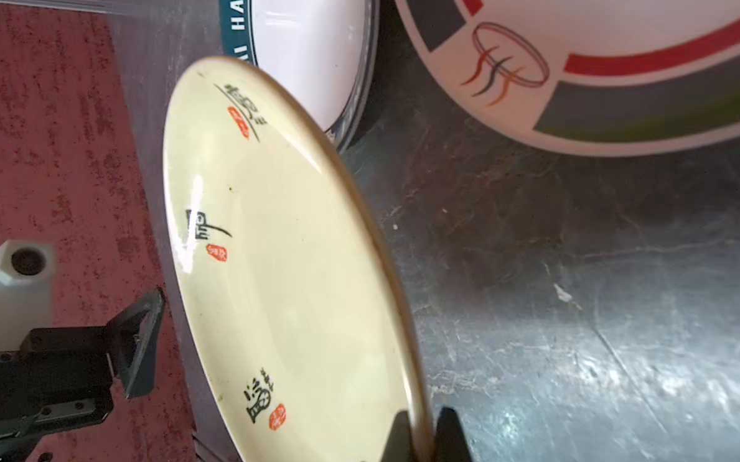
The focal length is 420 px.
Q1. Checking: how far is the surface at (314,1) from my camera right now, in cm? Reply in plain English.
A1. From the lens, the surface at (314,1) is about 23 cm away.

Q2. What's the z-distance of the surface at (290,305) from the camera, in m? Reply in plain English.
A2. Along the camera's viewing axis, the surface at (290,305) is 0.15 m out.

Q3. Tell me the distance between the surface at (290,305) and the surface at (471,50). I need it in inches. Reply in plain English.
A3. Measured in 3D, the distance from the surface at (290,305) to the surface at (471,50) is 4 in.

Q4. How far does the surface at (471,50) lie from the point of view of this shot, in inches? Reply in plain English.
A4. The surface at (471,50) sits 6 in from the camera.

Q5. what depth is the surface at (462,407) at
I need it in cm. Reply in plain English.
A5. The surface at (462,407) appears at a camera distance of 21 cm.

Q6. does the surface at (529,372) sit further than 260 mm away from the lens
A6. no

